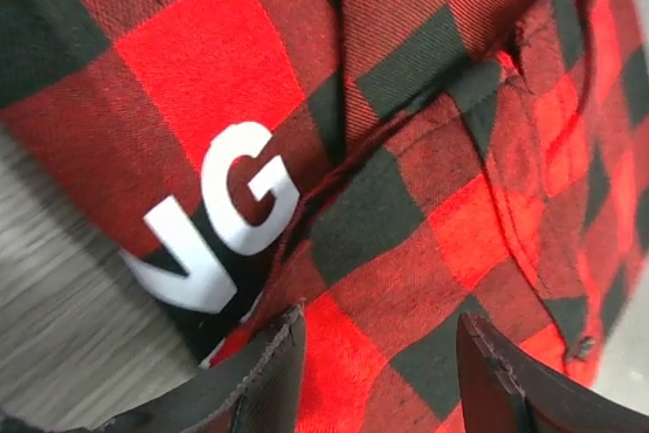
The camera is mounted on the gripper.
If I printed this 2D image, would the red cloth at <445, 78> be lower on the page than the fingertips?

no

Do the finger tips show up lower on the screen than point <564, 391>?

no

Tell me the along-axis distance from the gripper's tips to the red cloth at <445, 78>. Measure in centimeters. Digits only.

6.7

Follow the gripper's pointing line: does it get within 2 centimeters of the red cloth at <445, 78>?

no

